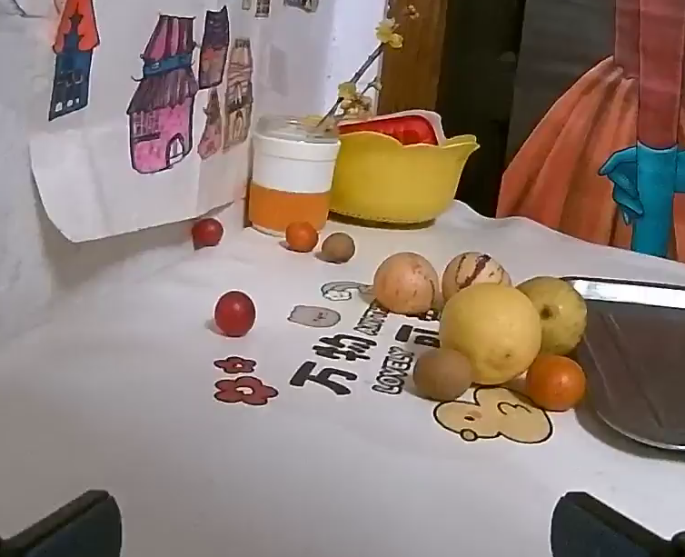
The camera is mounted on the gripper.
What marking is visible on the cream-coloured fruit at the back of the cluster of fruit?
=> It bears dark, purplish-brown streaks.
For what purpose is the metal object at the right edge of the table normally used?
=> Holding or serving items
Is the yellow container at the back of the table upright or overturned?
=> The yellow container is upright.
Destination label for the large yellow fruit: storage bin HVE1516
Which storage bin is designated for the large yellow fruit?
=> Storage bin HVE1516
The big yellow lemon at pixel (489, 332) — depth? Use cm. Digits only.
=> 34.6
